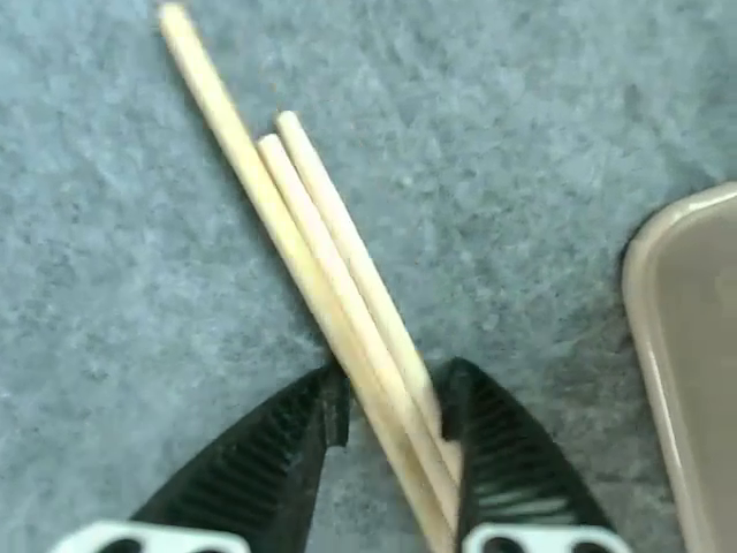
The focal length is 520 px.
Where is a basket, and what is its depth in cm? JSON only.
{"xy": [690, 346], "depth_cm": 11.6}
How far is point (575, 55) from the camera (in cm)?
11.1
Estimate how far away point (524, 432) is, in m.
0.097
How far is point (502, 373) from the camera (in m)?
0.124
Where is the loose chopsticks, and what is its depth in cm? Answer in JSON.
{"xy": [323, 252], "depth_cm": 10.9}
